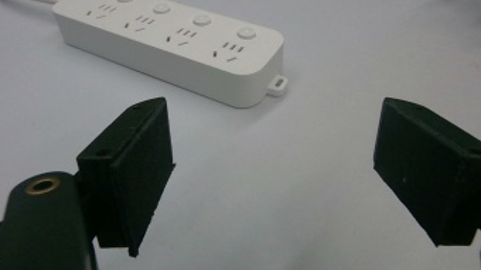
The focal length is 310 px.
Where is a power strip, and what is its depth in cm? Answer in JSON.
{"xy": [214, 54], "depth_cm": 22.7}
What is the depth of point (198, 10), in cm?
27.2
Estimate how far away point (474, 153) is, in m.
0.07
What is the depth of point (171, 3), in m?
0.28
